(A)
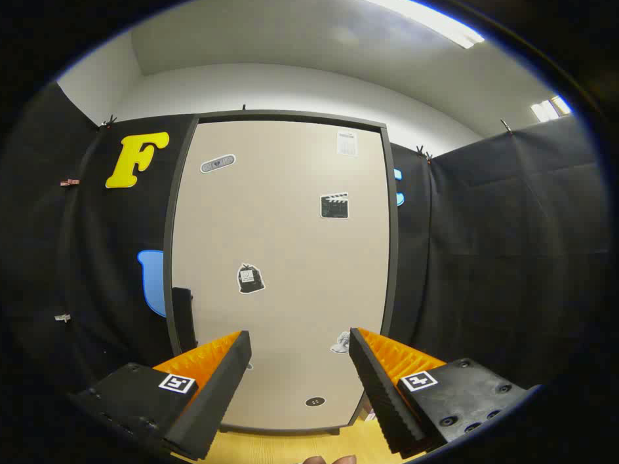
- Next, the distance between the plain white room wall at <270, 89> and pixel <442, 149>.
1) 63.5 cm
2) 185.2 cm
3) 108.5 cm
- 3)
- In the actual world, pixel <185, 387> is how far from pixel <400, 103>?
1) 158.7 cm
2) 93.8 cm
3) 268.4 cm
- 1)
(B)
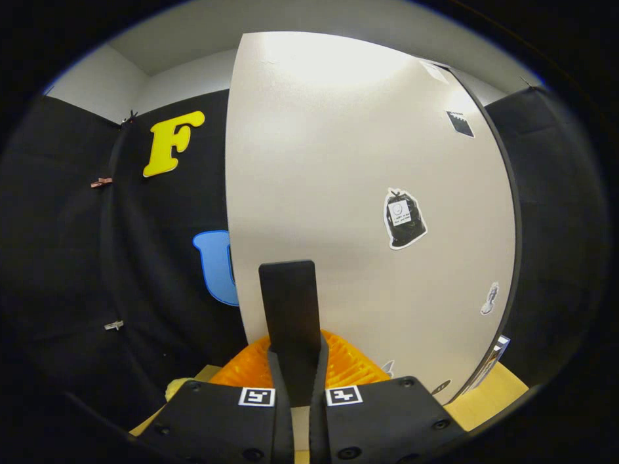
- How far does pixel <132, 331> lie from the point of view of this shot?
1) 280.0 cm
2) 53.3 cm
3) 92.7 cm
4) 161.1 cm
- 2)
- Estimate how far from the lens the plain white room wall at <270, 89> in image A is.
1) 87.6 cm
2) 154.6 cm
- 1)
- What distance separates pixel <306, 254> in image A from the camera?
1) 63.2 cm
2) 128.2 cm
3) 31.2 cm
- 3)
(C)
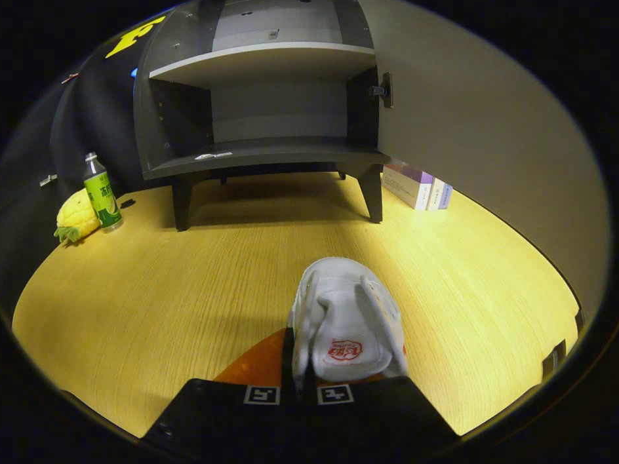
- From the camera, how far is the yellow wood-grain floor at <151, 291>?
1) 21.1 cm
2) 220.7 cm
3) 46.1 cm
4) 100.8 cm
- 1)
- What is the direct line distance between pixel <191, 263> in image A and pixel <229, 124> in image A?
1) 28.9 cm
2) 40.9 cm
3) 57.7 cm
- 1)
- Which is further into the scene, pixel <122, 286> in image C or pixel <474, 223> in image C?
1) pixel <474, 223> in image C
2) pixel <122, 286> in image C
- 1)
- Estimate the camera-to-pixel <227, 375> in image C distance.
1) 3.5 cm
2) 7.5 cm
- 2)
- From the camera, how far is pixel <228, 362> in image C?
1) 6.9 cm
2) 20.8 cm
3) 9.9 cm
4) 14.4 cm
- 4)
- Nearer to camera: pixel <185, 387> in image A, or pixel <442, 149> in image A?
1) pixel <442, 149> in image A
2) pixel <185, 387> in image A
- 2)
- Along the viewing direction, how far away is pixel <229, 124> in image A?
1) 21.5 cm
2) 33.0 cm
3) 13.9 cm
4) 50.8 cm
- 2)
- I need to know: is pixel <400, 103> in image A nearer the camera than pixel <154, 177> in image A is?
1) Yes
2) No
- 2)
